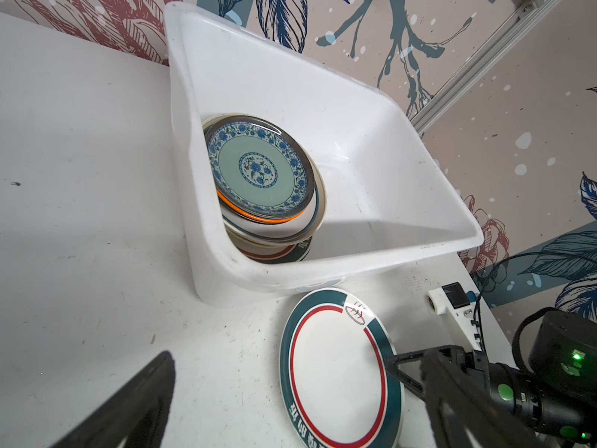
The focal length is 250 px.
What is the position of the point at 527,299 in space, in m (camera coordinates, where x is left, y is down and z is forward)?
(-0.520, 0.161, 0.576)

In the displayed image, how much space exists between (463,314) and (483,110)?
0.56 metres

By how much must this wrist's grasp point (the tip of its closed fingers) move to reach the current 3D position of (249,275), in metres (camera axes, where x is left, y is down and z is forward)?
(0.028, -0.020, 0.058)

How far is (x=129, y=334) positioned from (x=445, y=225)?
44.9cm

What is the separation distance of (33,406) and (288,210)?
26.4cm

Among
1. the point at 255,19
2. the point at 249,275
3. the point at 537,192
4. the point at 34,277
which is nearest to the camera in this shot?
the point at 249,275

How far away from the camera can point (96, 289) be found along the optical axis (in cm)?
23.2

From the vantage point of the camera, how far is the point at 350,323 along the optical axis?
0.35 m

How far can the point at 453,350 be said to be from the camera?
11.81 inches

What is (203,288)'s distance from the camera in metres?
0.24

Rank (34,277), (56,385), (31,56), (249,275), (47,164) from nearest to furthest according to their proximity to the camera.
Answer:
(249,275) → (56,385) → (34,277) → (47,164) → (31,56)

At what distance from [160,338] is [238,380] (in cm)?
8.5

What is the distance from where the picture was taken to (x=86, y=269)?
236 mm

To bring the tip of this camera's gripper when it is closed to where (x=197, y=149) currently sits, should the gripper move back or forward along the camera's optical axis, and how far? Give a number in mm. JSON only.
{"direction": "forward", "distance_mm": 86}

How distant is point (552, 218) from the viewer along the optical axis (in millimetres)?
537

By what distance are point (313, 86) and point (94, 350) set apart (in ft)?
1.36

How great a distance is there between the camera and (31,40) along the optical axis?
32.1cm

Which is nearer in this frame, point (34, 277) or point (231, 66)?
point (34, 277)

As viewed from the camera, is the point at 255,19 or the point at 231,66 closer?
the point at 231,66

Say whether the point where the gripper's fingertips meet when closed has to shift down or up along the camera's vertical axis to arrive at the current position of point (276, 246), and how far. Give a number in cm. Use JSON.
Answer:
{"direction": "up", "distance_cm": 2.4}

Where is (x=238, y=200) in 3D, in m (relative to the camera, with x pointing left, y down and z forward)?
(0.069, -0.026, 0.292)

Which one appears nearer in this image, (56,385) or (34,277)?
(56,385)

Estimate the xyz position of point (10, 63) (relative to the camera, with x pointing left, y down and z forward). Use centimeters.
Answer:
(34.3, -17.9, 29.3)

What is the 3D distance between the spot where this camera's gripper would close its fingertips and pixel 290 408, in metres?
0.20

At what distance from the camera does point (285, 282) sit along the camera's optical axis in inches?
6.48

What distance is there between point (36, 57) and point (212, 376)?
42.6cm

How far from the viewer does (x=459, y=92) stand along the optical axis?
0.69m
